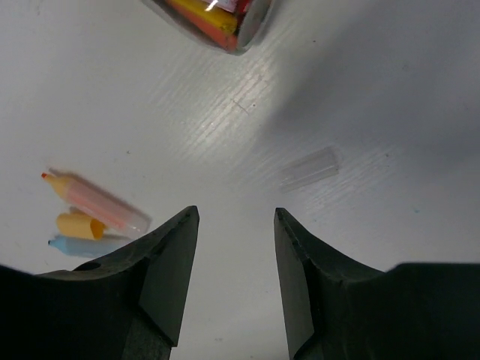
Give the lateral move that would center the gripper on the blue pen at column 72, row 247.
0.164 m to the left
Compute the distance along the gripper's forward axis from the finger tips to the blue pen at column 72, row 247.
approximately 0.049 m
